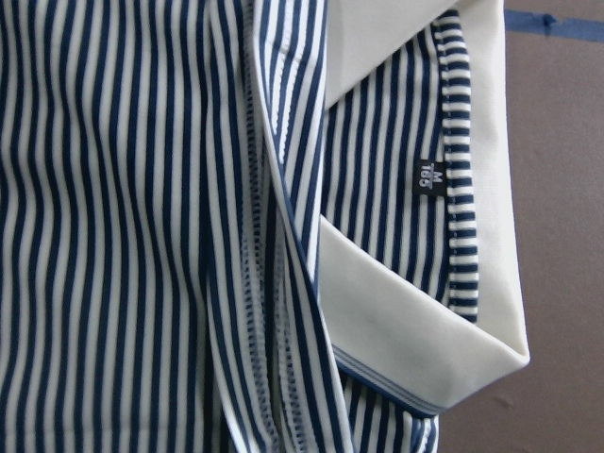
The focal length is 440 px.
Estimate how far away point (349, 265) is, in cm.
16.3
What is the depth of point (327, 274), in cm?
16.3
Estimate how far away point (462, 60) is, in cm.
17.8
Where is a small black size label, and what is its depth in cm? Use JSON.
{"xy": [428, 172], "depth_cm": 17.1}
